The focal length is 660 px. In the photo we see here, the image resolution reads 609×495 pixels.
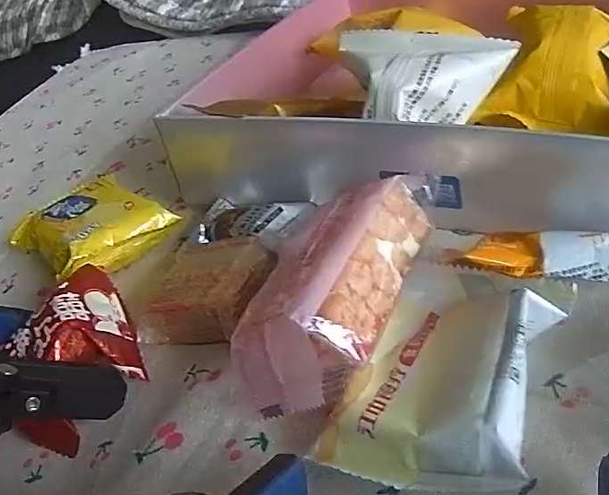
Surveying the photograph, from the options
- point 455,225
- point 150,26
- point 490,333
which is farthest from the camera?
point 150,26

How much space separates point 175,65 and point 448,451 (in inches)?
16.63

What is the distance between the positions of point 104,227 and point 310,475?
0.153 metres

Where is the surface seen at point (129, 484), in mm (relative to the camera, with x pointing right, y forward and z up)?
(-55, 188, -69)

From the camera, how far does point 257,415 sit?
196 mm

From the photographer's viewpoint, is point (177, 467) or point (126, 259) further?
point (126, 259)

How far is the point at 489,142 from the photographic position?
0.705ft

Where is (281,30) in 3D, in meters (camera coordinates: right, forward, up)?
(-0.017, 0.363, 0.122)

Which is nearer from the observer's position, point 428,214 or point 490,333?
point 490,333

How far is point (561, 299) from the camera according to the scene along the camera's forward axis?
203 mm

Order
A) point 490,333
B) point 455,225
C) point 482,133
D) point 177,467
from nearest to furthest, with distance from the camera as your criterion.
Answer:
point 490,333 < point 177,467 < point 482,133 < point 455,225

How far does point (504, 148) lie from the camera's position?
0.214 metres

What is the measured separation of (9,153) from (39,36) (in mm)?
276

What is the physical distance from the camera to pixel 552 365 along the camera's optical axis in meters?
0.184

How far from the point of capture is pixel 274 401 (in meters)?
0.179

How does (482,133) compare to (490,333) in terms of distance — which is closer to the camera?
(490,333)

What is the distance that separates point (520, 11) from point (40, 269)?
27.2 centimetres

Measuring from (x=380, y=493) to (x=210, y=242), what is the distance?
4.77 inches

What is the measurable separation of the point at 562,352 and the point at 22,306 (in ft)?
0.765

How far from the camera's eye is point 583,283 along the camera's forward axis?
0.208 meters

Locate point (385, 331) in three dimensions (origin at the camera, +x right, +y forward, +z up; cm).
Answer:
(2.2, 18.1, -2.3)

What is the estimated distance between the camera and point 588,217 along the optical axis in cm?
21.3

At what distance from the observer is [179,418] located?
0.204 m
